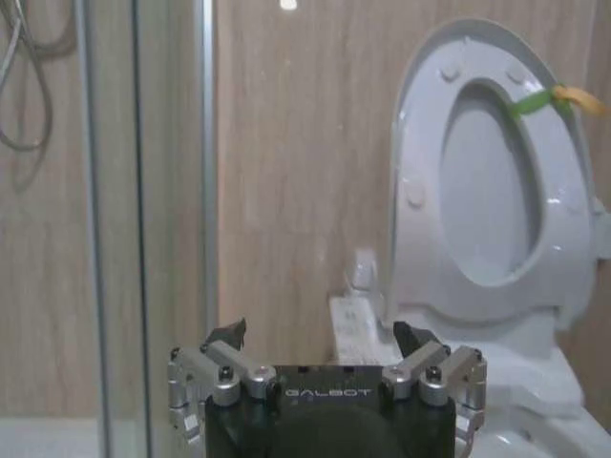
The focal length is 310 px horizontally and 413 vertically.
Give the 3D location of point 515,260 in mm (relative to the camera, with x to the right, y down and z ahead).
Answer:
(438, 39, 654)

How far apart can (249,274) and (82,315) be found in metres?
0.490

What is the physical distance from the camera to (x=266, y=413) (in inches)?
5.13

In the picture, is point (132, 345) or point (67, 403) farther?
point (67, 403)

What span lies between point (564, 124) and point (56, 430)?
1.390m

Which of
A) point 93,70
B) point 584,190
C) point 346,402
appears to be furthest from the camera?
point 584,190

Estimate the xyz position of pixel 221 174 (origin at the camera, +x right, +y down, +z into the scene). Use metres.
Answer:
(-0.250, -0.131, 0.895)

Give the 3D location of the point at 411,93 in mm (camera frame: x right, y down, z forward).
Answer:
(206, -211, 615)

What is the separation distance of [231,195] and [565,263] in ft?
2.585

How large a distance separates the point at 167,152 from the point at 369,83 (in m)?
0.564

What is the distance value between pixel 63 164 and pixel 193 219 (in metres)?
0.404

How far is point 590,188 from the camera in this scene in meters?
0.583

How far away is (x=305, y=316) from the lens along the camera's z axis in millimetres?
953

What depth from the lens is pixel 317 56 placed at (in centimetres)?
87.5

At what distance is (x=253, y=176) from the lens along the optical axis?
2.959 ft

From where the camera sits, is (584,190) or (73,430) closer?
(584,190)

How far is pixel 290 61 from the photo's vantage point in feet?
2.867

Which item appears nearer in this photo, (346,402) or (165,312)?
(346,402)

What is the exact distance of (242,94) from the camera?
878mm

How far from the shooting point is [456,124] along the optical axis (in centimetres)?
64.5

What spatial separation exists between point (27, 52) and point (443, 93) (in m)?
1.040

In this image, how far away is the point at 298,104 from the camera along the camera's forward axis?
34.97 inches

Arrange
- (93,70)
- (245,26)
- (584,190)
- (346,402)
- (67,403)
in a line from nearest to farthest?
(346,402)
(93,70)
(584,190)
(245,26)
(67,403)
